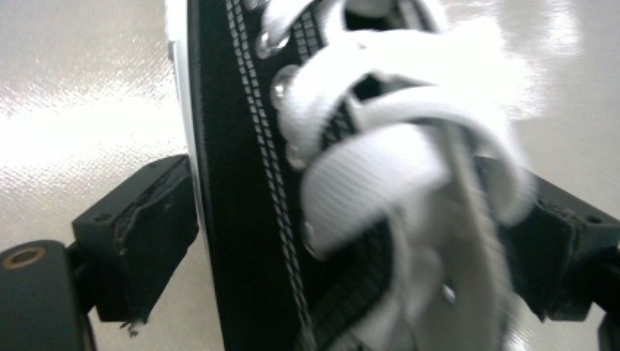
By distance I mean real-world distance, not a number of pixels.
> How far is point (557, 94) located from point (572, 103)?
2.0 cm
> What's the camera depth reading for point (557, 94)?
33.3 cm
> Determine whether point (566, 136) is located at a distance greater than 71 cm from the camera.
No
